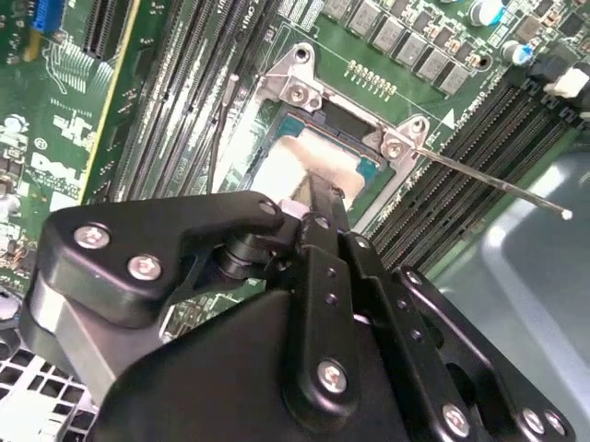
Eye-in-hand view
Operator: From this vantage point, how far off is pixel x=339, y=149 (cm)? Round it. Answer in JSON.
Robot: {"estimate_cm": 15}
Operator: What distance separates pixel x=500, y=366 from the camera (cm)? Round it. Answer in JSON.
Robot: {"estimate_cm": 9}
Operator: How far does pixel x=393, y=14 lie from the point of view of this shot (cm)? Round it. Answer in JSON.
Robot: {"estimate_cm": 13}
